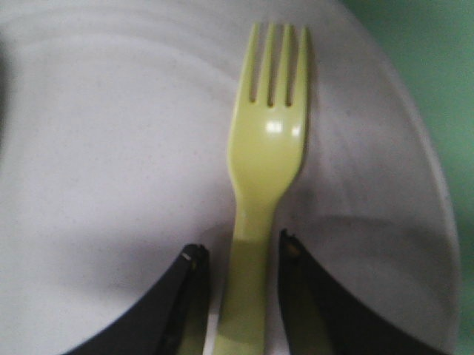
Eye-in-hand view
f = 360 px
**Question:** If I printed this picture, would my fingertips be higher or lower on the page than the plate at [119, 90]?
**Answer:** lower

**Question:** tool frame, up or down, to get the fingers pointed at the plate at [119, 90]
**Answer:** up

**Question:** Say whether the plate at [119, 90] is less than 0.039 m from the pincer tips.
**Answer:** no

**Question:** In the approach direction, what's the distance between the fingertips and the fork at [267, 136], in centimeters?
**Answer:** 1.5 cm

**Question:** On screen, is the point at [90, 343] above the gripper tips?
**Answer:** no

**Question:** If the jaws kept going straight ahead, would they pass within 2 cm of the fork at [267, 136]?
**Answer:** no

